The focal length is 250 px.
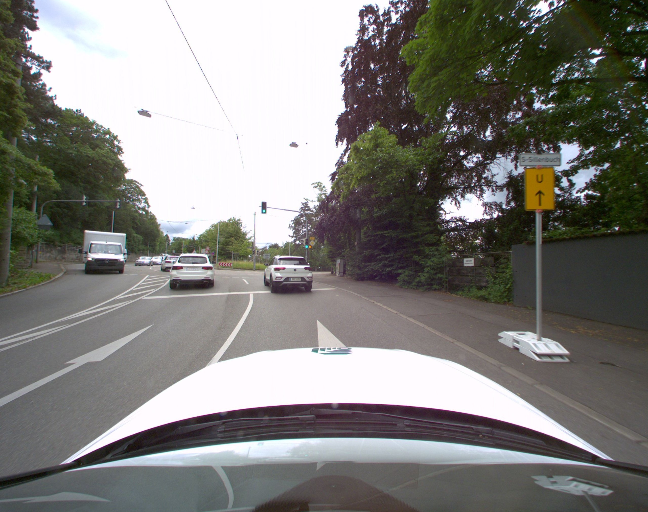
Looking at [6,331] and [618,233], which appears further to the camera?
[6,331]

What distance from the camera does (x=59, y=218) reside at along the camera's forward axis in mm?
29214

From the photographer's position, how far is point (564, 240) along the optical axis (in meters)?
6.05

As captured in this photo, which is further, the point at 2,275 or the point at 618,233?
the point at 2,275

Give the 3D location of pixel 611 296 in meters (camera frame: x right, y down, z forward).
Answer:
(6.16, 0.86, 5.15)

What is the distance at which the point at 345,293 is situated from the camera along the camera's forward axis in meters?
10.0

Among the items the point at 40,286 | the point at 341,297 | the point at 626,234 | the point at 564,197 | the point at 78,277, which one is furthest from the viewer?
the point at 78,277

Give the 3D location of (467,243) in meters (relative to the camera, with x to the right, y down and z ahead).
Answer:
(10.51, -0.88, 17.73)

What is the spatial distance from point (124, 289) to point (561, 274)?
16013 mm

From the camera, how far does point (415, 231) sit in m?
11.7

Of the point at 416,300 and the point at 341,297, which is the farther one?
the point at 341,297

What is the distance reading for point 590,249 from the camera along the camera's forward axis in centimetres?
552

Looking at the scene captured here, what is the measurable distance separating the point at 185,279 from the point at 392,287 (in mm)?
9217

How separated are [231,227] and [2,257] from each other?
159 feet

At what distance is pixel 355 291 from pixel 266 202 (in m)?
12.9

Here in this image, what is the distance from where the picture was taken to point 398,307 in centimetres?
710

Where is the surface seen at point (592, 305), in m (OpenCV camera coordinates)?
(6.09, 1.11, 5.47)

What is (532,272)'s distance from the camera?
6.89 metres

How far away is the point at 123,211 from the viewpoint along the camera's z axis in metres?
48.6

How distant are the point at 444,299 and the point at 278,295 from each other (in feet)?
20.0

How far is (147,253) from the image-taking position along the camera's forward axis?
6638cm

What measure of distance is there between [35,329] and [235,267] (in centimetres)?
3437

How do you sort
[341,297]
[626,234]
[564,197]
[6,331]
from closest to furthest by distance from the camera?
[626,234], [6,331], [341,297], [564,197]
